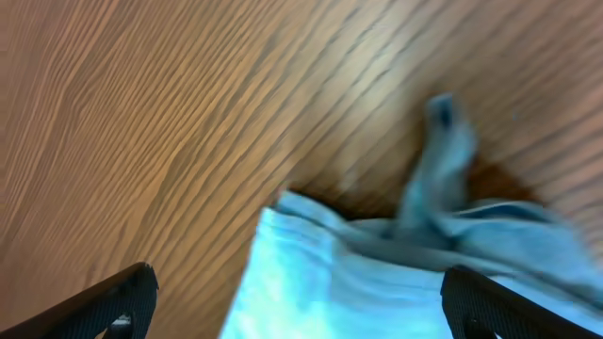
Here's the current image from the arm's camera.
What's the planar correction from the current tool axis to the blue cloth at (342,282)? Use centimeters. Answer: right by 2.4cm / down by 5.9cm
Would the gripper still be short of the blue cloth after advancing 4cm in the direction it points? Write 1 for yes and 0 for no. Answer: 1
